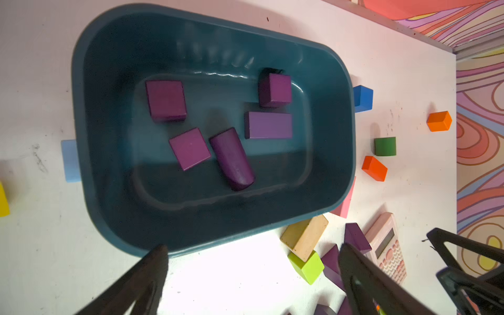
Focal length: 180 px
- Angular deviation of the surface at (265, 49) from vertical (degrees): 5
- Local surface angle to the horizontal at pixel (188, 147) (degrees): 1
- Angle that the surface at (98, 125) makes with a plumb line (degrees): 5
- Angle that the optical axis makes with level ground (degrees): 66
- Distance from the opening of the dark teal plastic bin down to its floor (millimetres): 63
